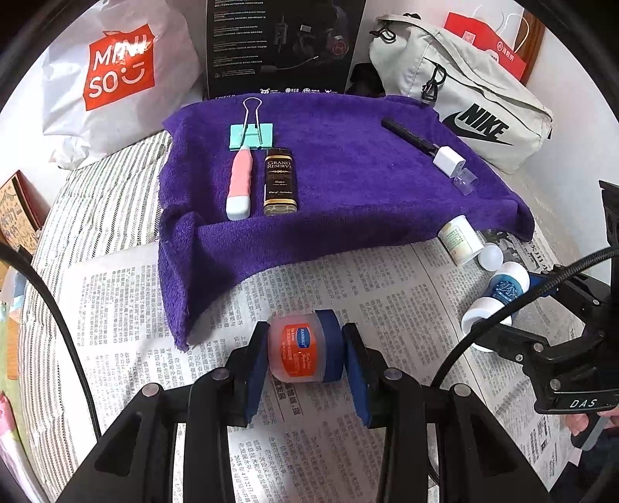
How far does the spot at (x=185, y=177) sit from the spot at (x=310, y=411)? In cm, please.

About 16.3cm

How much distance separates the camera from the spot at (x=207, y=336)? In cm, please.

About 11.9cm

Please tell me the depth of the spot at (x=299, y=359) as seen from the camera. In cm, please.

About 10.1cm

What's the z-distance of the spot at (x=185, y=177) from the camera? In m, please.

About 0.138m

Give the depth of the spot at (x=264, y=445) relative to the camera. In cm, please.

About 9.2cm

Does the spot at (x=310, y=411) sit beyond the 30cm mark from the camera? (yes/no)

No

